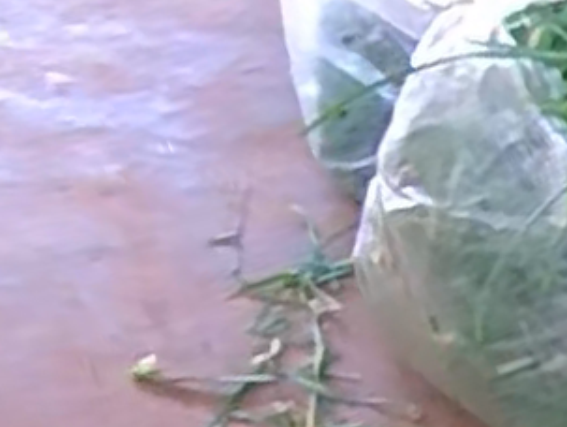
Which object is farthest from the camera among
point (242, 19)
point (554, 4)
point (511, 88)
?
point (242, 19)

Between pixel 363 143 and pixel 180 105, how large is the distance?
14.55 inches

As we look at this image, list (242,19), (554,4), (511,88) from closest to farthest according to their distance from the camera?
1. (511,88)
2. (554,4)
3. (242,19)

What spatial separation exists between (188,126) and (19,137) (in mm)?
222

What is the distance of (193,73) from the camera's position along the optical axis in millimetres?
1869

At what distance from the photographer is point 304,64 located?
1599 mm

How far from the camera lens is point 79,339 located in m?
1.355

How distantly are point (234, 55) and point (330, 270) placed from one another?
0.609 metres

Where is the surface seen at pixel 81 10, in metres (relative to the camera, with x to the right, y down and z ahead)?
(-0.327, -0.329, 2.131)

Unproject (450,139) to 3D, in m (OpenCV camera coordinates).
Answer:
(0.132, -0.059, 1.016)

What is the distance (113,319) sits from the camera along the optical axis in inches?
54.00

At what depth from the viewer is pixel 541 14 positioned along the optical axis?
1080 mm

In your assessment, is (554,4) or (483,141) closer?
(483,141)

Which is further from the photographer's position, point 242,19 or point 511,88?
point 242,19

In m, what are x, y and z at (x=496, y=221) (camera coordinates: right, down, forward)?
(0.163, 0.006, 0.971)

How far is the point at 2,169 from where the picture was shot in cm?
167.2

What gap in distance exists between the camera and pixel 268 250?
1.442 metres

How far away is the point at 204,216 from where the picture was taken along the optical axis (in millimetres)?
1536

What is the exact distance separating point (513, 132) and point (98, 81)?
1034mm

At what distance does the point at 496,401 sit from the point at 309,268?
384mm

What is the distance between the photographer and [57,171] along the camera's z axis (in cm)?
167.0

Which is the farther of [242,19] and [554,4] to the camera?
[242,19]

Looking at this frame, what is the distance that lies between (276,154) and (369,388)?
48.5 centimetres
